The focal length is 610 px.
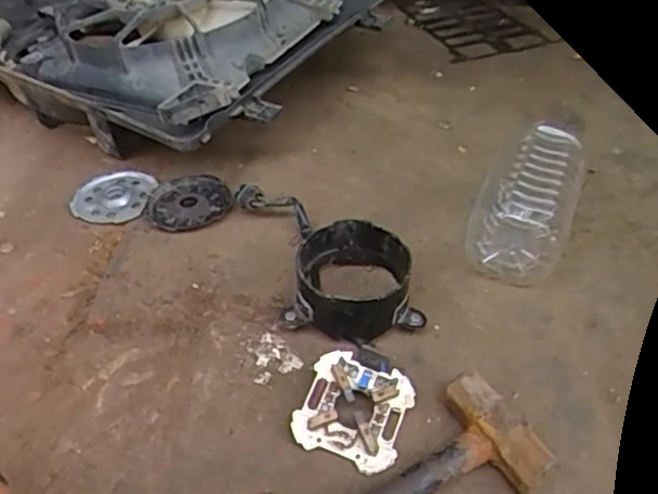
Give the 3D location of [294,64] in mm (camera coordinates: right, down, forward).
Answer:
(-46, -246, 817)

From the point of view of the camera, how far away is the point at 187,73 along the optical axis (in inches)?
31.62

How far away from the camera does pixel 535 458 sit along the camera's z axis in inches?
17.98

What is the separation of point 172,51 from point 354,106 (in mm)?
269

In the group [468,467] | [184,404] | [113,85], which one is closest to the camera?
[468,467]

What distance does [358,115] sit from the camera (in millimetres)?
884

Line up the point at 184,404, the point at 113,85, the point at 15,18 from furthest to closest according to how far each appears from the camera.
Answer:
the point at 15,18 → the point at 113,85 → the point at 184,404

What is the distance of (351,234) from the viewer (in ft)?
2.050

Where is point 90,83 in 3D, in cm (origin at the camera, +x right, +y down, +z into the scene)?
(-33.7, -23.0, 85.4)

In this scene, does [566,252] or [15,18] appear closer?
[566,252]

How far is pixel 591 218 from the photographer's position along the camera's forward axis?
2.260ft

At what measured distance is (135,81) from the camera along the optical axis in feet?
2.668

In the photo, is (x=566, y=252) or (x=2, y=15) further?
(x=2, y=15)

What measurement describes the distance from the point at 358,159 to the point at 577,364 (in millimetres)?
386

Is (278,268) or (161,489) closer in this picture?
(161,489)

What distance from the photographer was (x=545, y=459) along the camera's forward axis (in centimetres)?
45.4

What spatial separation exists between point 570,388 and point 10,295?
0.584 meters

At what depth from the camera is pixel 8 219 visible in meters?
0.768

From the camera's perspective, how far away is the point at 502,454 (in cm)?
46.3

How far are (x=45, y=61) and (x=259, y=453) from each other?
70.0cm

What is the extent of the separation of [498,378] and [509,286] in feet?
0.374

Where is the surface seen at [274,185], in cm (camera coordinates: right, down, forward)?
(-7.2, -8.1, 79.9)
